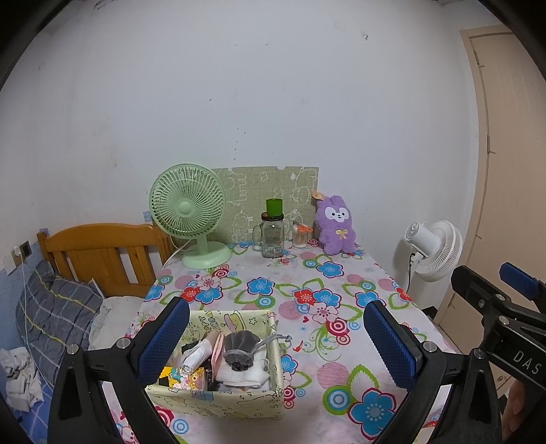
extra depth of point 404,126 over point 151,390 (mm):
513
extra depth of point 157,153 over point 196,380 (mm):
406
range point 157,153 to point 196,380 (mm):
726
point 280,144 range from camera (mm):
689
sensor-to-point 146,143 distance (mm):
613
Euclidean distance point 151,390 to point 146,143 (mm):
766
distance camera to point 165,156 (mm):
646
